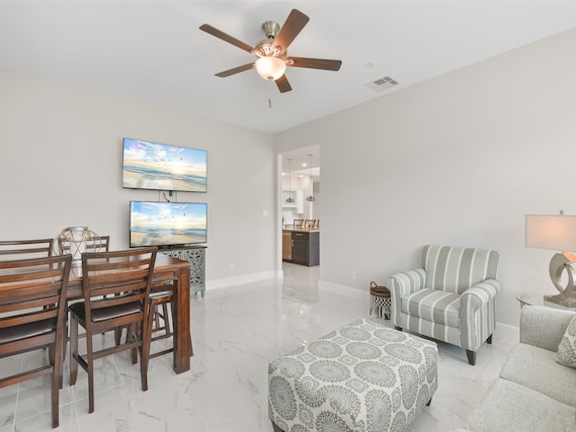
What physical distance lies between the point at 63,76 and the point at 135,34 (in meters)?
1.48

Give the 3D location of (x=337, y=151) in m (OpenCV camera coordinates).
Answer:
(0.79, -1.03, 4.50)

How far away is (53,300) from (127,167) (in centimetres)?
268

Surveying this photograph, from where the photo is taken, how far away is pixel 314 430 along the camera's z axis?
138 centimetres

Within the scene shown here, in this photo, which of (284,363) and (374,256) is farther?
(374,256)

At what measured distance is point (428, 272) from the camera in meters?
3.13

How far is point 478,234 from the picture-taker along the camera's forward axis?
3.02 meters

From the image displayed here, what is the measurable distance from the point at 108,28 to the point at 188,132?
213cm

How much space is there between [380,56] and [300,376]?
2.97 meters

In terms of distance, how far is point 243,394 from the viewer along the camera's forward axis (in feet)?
6.68

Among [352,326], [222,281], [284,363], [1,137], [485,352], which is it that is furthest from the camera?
[222,281]

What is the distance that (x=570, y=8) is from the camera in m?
2.21

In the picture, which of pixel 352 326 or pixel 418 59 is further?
pixel 418 59

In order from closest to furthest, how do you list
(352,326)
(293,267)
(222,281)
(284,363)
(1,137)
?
(284,363)
(352,326)
(1,137)
(222,281)
(293,267)

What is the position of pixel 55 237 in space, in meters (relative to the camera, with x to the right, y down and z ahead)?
(-2.82, 0.26, 3.51)

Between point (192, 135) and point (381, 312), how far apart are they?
152 inches

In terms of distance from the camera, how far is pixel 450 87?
3.21 m

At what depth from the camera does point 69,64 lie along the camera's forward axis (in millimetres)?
3086

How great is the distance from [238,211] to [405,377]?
412cm

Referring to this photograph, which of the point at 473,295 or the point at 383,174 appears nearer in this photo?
the point at 473,295

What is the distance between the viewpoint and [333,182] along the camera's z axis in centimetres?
456

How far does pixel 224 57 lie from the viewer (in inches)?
115

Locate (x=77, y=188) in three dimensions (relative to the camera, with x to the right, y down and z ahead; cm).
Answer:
(-268, -35, 368)
